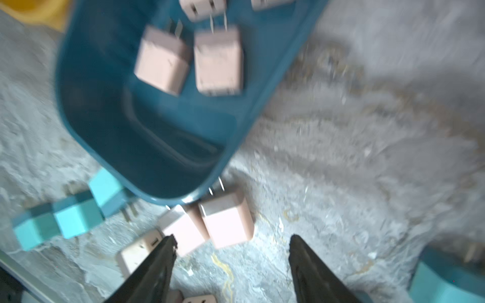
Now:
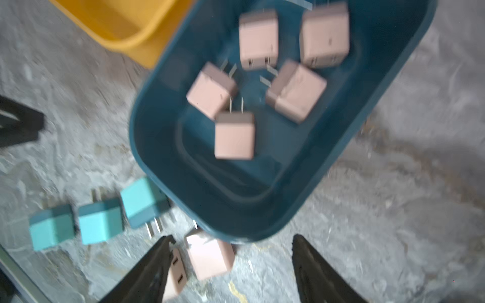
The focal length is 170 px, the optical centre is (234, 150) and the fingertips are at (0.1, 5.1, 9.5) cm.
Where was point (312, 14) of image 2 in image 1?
out of view
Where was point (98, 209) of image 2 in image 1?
[70, 203]
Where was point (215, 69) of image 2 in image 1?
[159, 32]
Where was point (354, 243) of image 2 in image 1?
[333, 199]
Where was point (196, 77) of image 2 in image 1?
[139, 47]
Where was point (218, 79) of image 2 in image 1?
[164, 44]
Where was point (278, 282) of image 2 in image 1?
[259, 248]
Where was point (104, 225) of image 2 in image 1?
[80, 217]
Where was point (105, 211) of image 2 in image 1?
[77, 204]
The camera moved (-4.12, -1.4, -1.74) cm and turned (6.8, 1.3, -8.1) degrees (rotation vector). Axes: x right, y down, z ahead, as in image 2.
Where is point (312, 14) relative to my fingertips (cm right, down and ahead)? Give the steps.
In image 1: out of view, so can't triangulate
Depth by eye ≈ 16.9 cm
Right of the camera ≈ 7.8 cm
Down from the camera ≈ -12.7 cm
From the fingertips = (right, down, depth) - fingertips = (7.8, -12.7, 16.9) - (0.1, 5.1, 9.5) = (7.7, -17.8, 7.4) cm
Between the fingers? no
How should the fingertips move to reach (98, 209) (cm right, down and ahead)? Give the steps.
In image 1: (70, 203)
Lens distortion: small
With the camera's turn undone = (70, 203) rotated by (-6.8, -1.3, 8.1) degrees = (48, 202)
Shift in x = 48 - 98 = -50 px
Pixels from centre = 48 - 234 = -186 px
Depth = (focal length × move right - pixels from centre × move ahead) / shift = (170 × (-4.12) - (-186) × (-1.74)) / (-50) = (-700.4 - 323.64) / (-50) = -1024.04 / (-50) = 20.5 cm
Right of the camera ≈ -16.5 cm
Down from the camera ≈ 6.7 cm
From the fingertips = (right, down, depth) - fingertips = (-16.5, 6.7, 20.5) - (0.1, 5.1, 9.5) = (-16.6, 1.6, 11.0) cm
Between the fingers? no
